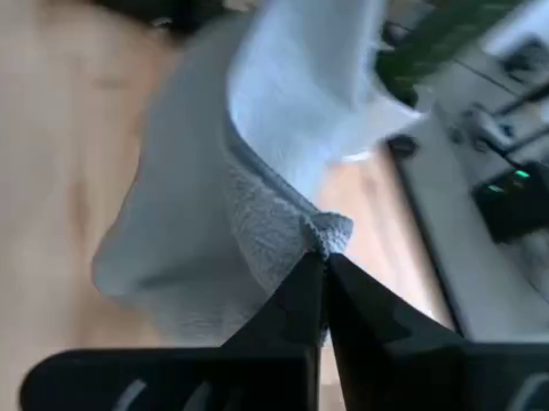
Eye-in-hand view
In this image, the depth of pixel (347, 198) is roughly 56.4 cm.
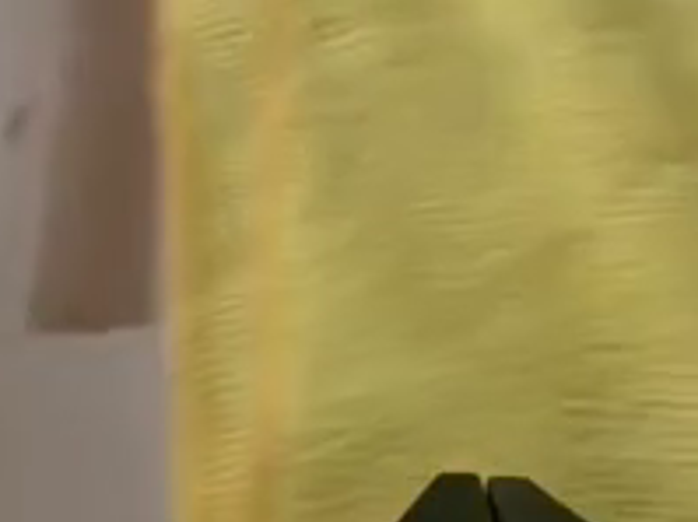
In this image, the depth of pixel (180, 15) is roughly 21.2 cm.
